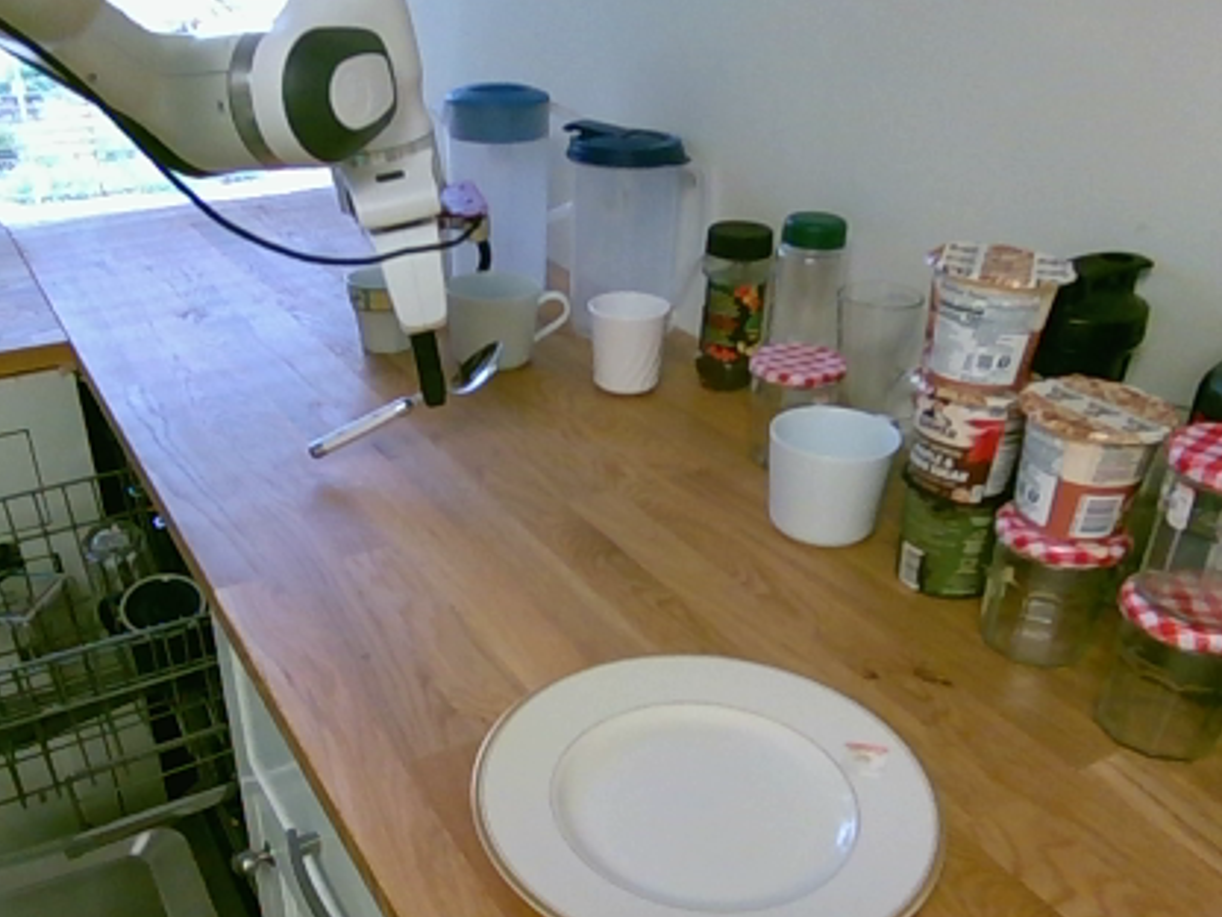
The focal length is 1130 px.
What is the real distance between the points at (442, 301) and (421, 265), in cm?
3.0
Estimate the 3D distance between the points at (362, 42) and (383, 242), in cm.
13.2
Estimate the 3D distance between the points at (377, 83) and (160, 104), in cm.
15.1
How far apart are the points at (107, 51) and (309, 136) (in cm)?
13.6
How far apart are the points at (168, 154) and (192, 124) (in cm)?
4.0
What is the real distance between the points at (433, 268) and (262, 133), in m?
0.15
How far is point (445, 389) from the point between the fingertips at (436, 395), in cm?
1.5
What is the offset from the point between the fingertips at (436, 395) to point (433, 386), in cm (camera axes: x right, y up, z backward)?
-0.1, 0.5, 1.6
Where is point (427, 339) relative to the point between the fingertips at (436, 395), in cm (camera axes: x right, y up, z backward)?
-0.4, 3.8, 4.8
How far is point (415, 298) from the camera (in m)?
0.84
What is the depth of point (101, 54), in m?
0.72
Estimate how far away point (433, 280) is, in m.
0.84
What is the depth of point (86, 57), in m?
0.71
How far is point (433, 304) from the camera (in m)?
0.85
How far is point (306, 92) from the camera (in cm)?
73.4
